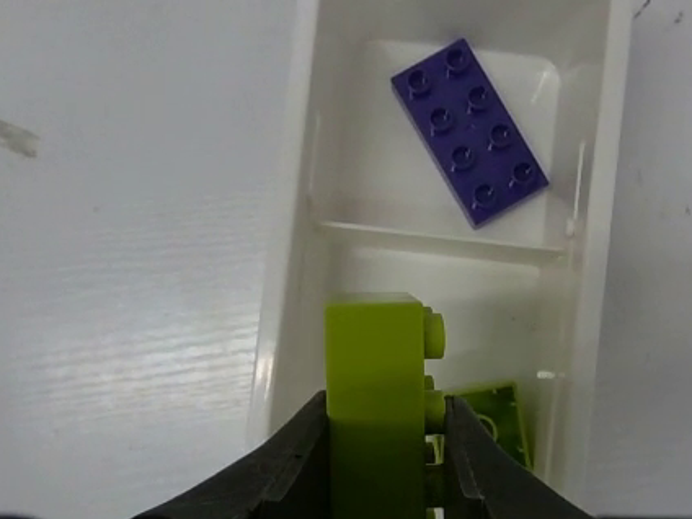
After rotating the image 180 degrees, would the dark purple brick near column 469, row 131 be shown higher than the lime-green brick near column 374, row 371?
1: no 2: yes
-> 1
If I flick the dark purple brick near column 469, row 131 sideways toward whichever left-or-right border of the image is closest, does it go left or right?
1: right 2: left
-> 1
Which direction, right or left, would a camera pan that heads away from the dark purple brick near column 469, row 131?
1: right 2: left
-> 2
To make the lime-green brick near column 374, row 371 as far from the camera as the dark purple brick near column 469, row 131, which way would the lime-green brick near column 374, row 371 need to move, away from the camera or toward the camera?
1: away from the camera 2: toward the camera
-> 1
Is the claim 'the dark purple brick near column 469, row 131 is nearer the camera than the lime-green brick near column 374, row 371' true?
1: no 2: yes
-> 1
